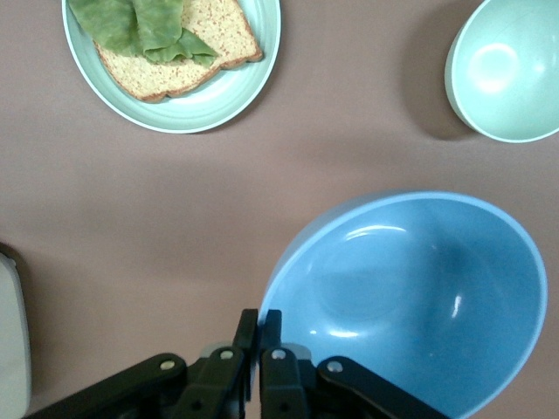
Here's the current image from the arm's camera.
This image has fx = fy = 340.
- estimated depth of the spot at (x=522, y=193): 14.8 inches
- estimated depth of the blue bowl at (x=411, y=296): 7.5 inches
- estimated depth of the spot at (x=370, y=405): 3.6 inches
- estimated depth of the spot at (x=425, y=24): 13.0 inches
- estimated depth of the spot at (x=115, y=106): 12.9 inches
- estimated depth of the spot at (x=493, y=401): 17.7 inches
